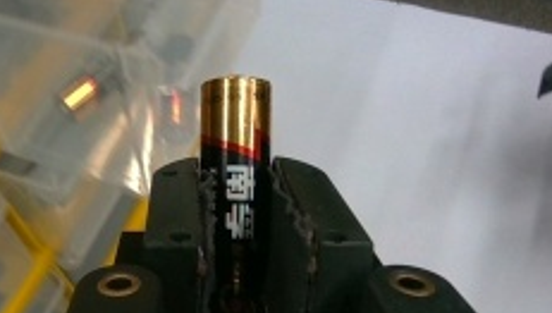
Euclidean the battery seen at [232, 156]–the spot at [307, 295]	1.1 in.
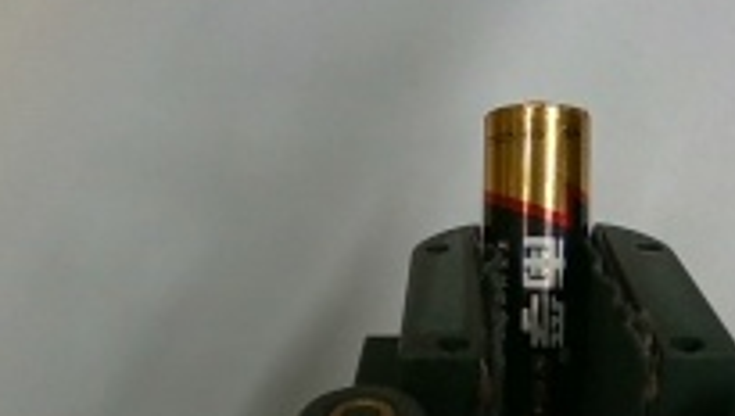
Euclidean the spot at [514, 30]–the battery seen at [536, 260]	4.5 in.
